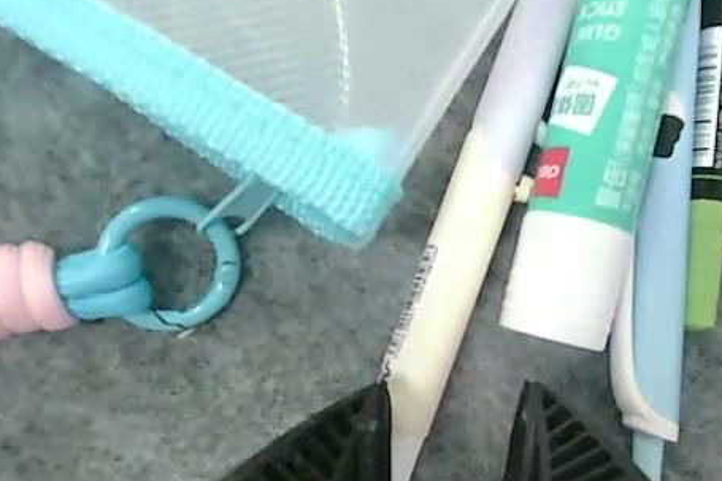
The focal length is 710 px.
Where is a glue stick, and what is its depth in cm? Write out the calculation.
Location: (575, 245)
Edges: (552, 108), (656, 132)
Size in pixels = √((656 - 552)² + (132 - 108)²) = 107 px
True size ≈ 1.9 cm
Distance from the camera = focal length × true size / size in pixels = 710 × 1.9 / 107 = 12.6 cm
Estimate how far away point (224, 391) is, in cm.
13.0
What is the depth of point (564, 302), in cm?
12.4
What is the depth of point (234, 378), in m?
0.131
